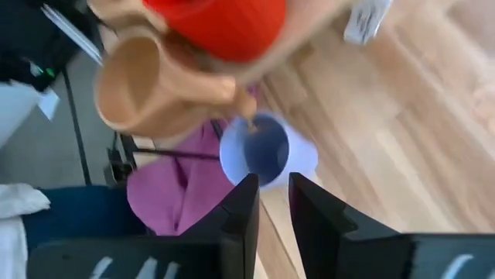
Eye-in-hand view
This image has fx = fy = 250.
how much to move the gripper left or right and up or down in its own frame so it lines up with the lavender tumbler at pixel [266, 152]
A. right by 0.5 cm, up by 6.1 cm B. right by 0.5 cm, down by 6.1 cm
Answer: B. right by 0.5 cm, down by 6.1 cm
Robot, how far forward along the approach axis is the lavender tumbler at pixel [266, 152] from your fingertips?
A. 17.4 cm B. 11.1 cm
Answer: A. 17.4 cm
